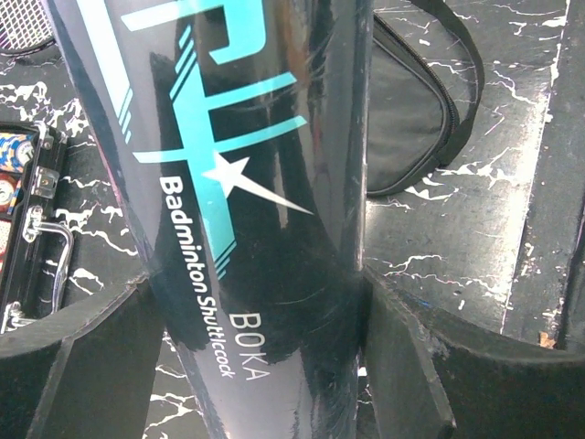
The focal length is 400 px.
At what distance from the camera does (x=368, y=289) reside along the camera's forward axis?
5.02 inches

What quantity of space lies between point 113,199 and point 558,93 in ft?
1.252

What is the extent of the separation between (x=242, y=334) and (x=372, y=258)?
219mm

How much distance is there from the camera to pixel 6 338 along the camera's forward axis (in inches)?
2.89

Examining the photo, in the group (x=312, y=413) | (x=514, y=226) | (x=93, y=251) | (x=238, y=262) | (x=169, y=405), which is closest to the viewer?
(x=238, y=262)

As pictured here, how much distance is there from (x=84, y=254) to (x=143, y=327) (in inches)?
12.43

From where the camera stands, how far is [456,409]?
71mm

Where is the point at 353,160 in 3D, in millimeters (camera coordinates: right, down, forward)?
(13, -13, 88)

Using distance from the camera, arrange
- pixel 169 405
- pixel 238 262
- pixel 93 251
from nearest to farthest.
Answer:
1. pixel 238 262
2. pixel 169 405
3. pixel 93 251

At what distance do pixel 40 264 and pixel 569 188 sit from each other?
1.541 feet

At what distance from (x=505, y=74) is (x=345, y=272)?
26.7 centimetres

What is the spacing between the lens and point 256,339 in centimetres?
10.0

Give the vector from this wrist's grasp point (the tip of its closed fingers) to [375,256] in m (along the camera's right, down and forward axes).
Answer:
(0.074, 0.009, 0.156)

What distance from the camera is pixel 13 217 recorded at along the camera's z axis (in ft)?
1.196

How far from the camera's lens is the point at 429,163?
28.6cm

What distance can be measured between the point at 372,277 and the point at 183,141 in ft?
0.259

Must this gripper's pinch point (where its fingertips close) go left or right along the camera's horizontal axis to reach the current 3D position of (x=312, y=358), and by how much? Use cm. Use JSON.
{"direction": "right", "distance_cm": 1.7}

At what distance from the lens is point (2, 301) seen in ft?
1.172

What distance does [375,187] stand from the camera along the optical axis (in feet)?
0.969

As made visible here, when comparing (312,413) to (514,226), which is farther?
(514,226)

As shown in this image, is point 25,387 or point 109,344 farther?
point 109,344

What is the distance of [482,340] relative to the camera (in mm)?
80

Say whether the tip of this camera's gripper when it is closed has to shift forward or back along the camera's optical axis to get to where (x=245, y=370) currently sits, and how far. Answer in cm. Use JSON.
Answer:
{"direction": "back", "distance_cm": 4.3}

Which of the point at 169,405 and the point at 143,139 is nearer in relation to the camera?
the point at 143,139

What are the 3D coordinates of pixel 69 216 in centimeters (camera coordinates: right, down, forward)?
(-23.2, -0.3, 39.7)

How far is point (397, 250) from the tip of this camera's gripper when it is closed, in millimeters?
176

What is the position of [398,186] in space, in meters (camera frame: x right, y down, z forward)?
(0.076, -0.024, 0.293)
